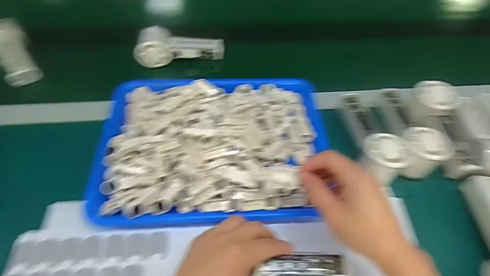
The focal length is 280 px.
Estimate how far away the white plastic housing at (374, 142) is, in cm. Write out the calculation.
Opposite edges: (340, 98), (406, 166)
Actual size ≈ 14.6 cm
Size in pixels = √((406 - 340)² + (166 - 98)²) = 95 px
Distance from the camera = focal length · actual size / size in pixels = 280 · 14.6 / 95 = 43.0 cm
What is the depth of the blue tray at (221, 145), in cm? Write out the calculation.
Opposite edges: (95, 154), (328, 148)
Actual size ≈ 35.6 cm
Size in pixels = √((328 - 95)² + (154 - 148)²) = 233 px
Distance from the camera = focal length · actual size / size in pixels = 280 · 35.6 / 233 = 42.8 cm
